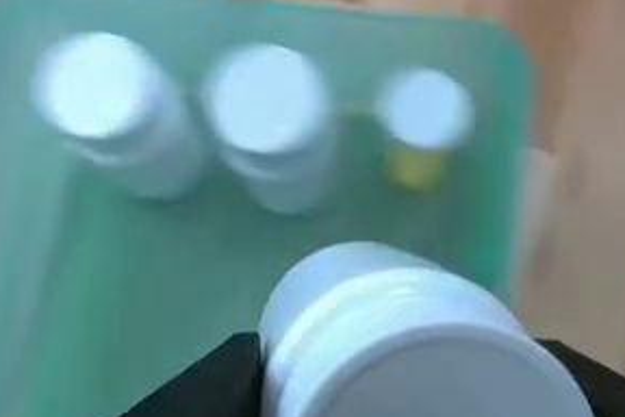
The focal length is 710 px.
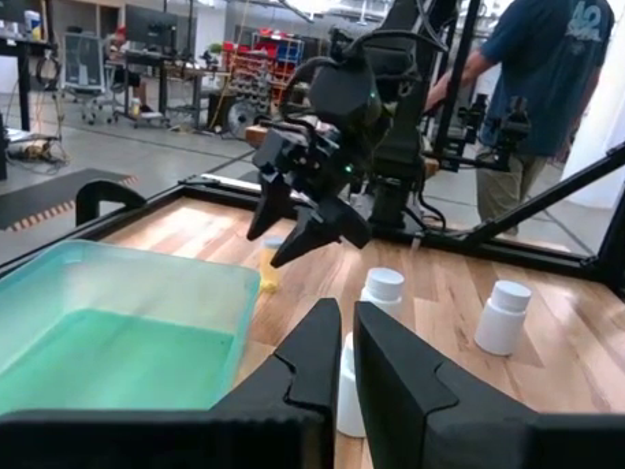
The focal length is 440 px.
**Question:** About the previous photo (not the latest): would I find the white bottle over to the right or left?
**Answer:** Left

